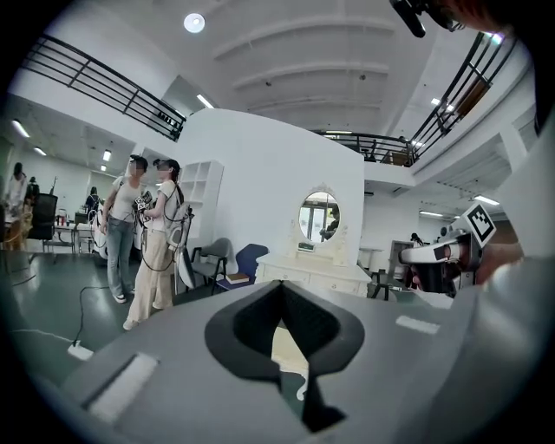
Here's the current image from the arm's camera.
**Question:** Quick one: depth of the dressing table near (x=312, y=270) (cm)? Reply in plain English. It may not be in the frame, in which case answer 'unknown'.
**Answer:** Looking through the camera, the dressing table near (x=312, y=270) is about 97 centimeters away.

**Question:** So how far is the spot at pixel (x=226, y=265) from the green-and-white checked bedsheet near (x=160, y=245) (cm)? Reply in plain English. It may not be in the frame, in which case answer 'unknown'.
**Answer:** unknown

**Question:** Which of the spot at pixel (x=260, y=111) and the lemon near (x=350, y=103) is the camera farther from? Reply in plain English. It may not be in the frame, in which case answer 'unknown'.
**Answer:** unknown

**Question:** Looking at this photo, what's the depth of the spot at pixel (x=281, y=174) (cm)? Reply in plain English.
**Answer:** The camera sees the spot at pixel (x=281, y=174) at a depth of 153 centimeters.

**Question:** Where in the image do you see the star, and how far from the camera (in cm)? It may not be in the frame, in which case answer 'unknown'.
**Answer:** unknown

